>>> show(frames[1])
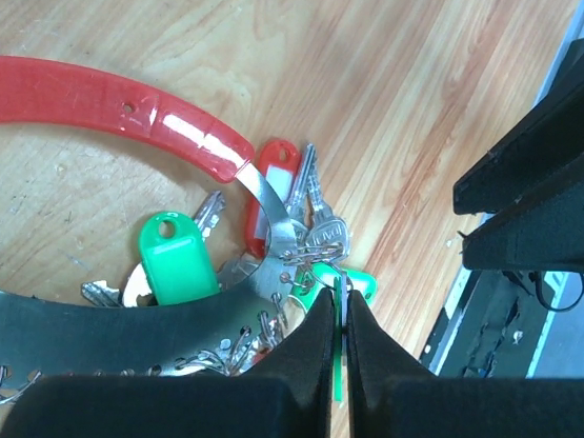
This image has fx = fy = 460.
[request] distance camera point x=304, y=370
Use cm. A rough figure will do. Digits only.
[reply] 8
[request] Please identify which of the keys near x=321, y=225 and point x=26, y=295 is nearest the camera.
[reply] point x=26, y=295
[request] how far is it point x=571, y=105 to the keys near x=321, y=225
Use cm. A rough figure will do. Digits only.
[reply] 11
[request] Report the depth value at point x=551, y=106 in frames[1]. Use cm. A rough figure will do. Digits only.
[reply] 12
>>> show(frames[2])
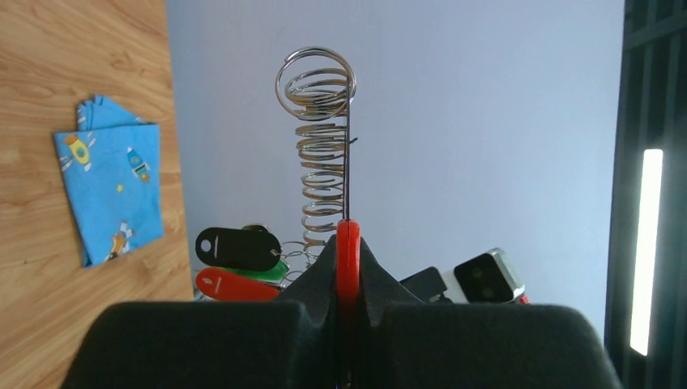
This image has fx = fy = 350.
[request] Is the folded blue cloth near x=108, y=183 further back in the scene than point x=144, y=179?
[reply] No
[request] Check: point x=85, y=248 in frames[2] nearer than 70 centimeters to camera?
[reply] Yes
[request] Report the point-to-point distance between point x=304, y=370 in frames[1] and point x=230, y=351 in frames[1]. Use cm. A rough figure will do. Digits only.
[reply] 9
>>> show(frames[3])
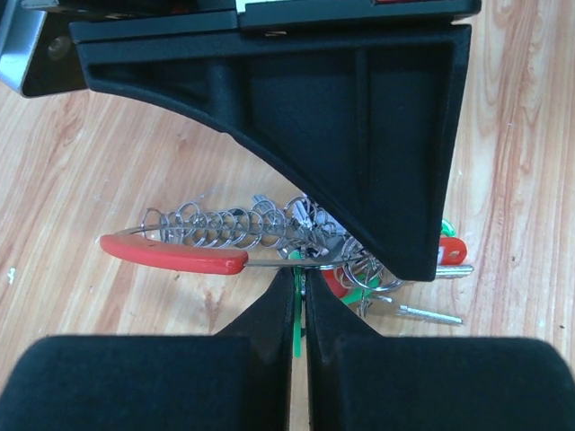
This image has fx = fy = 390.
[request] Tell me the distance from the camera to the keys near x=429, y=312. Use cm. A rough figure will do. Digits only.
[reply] 19
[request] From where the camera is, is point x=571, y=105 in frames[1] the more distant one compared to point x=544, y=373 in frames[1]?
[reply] No
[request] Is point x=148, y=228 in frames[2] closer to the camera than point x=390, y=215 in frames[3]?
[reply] No
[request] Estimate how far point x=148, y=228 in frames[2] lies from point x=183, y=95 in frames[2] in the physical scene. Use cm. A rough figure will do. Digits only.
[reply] 33
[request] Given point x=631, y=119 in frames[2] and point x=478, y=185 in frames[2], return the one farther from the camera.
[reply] point x=631, y=119 in frames[2]
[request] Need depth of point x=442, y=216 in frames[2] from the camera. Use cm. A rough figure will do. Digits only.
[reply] 77
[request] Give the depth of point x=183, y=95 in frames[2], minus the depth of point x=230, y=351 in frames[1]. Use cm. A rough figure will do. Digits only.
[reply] 55
